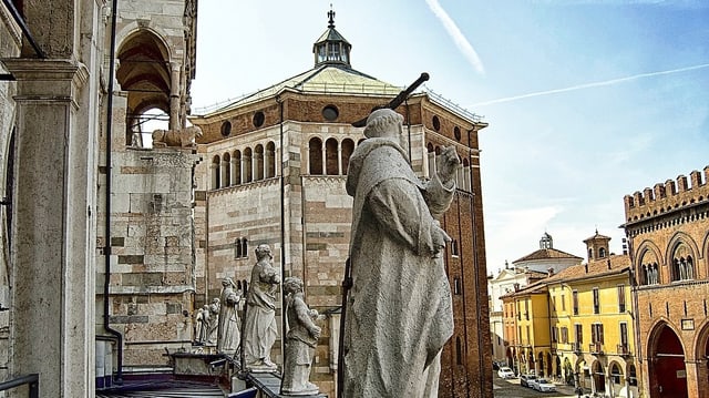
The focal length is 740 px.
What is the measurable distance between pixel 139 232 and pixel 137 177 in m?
1.04

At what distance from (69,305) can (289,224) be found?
24209 mm

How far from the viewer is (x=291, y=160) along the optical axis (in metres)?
29.8

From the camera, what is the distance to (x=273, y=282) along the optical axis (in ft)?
31.7

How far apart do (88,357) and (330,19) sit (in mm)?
37818

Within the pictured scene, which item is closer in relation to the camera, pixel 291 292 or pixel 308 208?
pixel 291 292

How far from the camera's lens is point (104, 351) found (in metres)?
12.6

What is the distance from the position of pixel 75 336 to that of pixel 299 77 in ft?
107

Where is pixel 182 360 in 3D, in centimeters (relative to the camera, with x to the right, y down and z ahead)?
(-317, 298, 1370)

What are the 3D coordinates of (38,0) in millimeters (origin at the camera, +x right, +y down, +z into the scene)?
(-2151, -1349, 5059)

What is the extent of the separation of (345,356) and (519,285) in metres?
76.4

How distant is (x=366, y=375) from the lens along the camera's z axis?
3545mm

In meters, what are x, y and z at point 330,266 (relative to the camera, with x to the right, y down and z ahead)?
(-0.93, 2.63, 28.95)

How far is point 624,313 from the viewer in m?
45.8

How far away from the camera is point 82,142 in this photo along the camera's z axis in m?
5.37

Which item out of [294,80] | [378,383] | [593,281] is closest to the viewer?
[378,383]

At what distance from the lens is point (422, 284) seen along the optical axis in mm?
3580

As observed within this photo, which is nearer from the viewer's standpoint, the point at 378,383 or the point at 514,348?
the point at 378,383

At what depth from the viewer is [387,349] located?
3537mm

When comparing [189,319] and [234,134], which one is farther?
[234,134]

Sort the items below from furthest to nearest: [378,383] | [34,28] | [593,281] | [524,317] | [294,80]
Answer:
1. [524,317]
2. [593,281]
3. [294,80]
4. [34,28]
5. [378,383]

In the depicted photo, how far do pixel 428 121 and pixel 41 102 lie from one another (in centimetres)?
2766

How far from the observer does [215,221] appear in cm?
3209
